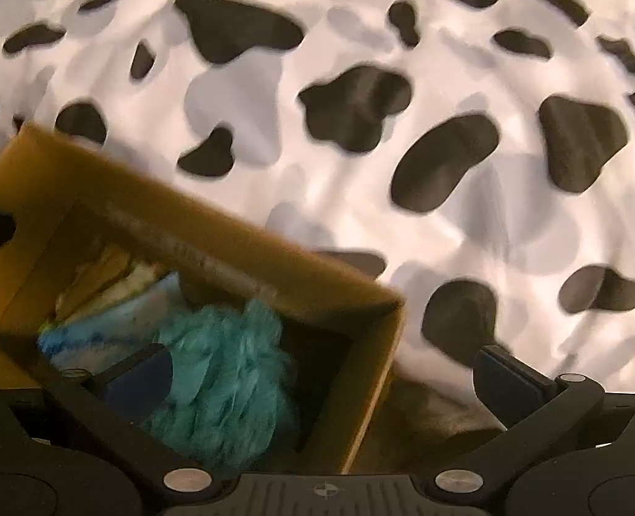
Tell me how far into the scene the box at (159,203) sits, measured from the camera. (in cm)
24.9
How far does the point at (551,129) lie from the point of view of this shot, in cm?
27.7
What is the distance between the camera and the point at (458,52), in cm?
30.8
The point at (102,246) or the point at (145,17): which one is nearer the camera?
point at (145,17)
